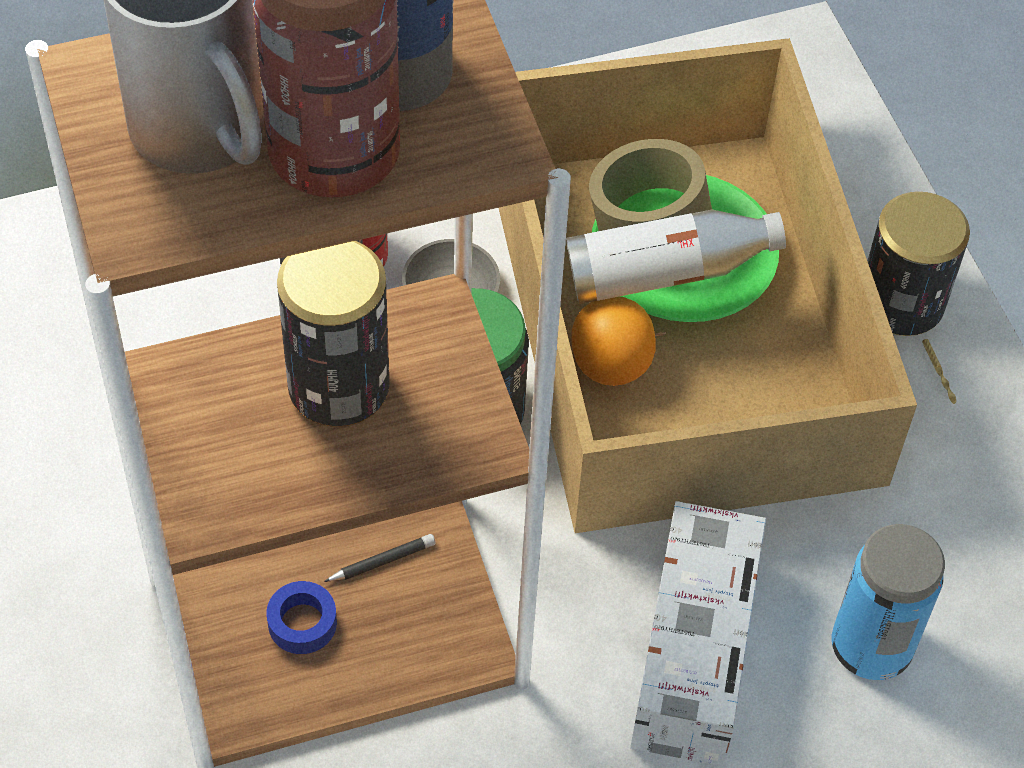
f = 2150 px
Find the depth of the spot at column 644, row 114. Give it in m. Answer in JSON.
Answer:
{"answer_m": 1.9}
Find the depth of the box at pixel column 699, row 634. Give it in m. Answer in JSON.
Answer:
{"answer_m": 1.6}
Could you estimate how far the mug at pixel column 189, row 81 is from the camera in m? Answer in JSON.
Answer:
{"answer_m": 1.1}
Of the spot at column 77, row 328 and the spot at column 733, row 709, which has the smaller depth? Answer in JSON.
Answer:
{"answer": "spot at column 733, row 709"}
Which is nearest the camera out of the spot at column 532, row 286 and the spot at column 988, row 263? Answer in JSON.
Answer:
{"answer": "spot at column 532, row 286"}
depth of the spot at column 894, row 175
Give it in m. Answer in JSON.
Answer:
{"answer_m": 1.9}
